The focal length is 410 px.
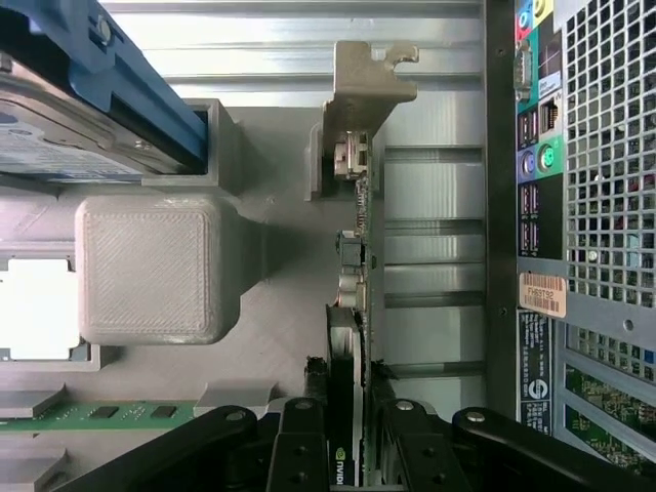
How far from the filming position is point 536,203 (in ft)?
0.616

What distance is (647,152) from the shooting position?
12.7 centimetres

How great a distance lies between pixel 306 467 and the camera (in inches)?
2.97

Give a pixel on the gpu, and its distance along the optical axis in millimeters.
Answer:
(359, 257), 142 millimeters

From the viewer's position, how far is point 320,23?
0.717ft

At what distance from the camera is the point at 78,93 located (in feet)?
0.282

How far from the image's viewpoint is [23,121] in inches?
4.00

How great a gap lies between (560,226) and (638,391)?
0.068 m

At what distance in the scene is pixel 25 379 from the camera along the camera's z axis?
0.208 meters

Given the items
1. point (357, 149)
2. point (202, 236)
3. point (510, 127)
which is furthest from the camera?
point (510, 127)

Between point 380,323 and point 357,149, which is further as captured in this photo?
point 380,323

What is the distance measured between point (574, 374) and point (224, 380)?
17.6 centimetres

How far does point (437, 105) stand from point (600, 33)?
85 millimetres

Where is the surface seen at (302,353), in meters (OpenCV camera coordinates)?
(-0.013, 0.055, 0.217)

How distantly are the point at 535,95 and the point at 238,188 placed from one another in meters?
0.150

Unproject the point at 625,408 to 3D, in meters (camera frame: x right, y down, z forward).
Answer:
(0.118, 0.062, 0.158)

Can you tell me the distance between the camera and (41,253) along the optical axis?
19.8 cm

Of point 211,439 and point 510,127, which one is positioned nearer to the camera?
point 211,439
